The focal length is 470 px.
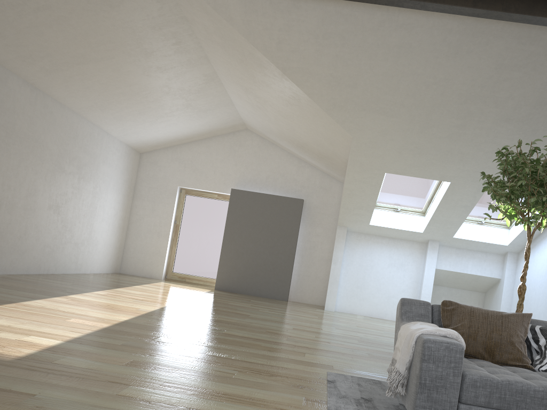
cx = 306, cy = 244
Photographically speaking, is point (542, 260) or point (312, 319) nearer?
point (312, 319)

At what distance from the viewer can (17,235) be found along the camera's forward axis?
7.04 metres

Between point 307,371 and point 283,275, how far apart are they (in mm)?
6644

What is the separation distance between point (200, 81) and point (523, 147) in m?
5.13

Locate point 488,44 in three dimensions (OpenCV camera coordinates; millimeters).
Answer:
(1969, -2160, 5123)

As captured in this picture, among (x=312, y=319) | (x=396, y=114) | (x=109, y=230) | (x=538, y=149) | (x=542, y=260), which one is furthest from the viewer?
(x=109, y=230)

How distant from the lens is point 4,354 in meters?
2.79

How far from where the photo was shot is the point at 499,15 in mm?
4570

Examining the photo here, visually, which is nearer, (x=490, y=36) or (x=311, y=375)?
(x=311, y=375)

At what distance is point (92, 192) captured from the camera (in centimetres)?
899

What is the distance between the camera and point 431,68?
18.2ft

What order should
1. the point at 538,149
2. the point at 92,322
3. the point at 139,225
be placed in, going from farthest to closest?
the point at 139,225, the point at 92,322, the point at 538,149

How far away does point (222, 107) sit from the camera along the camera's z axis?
921cm

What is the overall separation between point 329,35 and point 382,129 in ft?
5.65

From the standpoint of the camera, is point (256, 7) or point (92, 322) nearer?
point (92, 322)

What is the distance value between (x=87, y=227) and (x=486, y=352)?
8.17 m

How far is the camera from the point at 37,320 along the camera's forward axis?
3.96 m

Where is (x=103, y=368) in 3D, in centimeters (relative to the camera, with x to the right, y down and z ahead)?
(-121, 74, 284)

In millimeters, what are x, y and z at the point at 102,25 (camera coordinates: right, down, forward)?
(-2497, -2689, 5818)

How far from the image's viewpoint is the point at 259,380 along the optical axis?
3.13 meters

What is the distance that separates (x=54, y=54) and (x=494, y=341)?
6.37 metres

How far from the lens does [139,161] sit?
10.8 meters

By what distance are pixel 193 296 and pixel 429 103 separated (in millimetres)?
4885
